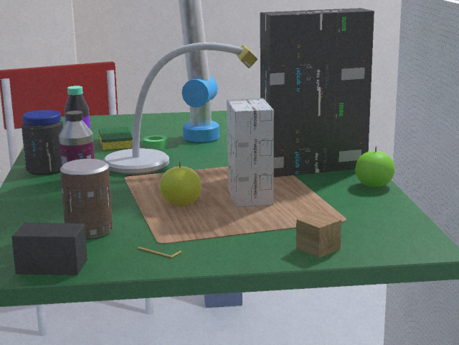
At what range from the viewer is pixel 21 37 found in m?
4.018

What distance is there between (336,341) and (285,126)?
1322 millimetres

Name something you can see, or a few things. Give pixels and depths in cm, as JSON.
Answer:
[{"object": "jar", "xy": [41, 141], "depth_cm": 147.1}]

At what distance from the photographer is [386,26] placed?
3.752 metres

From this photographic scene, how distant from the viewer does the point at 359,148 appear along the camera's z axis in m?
1.490

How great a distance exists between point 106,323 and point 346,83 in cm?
158.1

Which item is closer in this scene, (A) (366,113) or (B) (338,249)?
(B) (338,249)

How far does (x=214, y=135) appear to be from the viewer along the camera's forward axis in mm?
1710

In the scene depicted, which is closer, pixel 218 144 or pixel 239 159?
pixel 239 159

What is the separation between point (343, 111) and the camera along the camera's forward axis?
4.783 feet

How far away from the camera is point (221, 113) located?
6.482ft

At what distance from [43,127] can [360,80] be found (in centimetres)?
60.9

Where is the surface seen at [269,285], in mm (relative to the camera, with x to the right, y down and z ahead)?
(55, 156, 1063)

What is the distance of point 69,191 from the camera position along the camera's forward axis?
1159mm

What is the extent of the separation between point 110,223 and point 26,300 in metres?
0.208

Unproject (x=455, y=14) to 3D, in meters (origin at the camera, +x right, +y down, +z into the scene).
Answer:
(0.483, -0.339, 1.643)

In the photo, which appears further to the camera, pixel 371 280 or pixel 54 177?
pixel 54 177

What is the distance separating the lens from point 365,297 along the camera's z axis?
286.4cm
